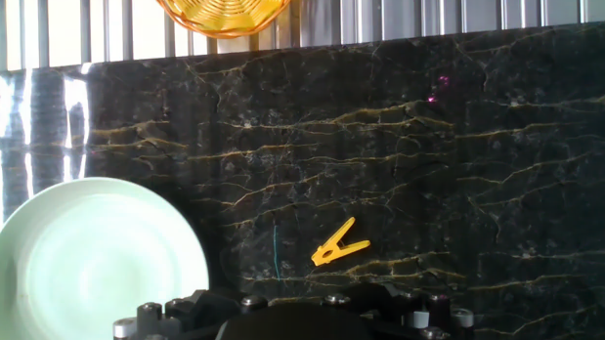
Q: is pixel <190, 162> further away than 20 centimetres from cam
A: Yes.
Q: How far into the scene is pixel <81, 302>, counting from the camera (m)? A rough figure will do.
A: Somewhere near 0.42 metres.
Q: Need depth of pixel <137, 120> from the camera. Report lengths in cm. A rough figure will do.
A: That's 43 centimetres.
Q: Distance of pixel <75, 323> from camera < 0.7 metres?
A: Yes.
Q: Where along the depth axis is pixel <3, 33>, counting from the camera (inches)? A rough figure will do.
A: About 17 inches.
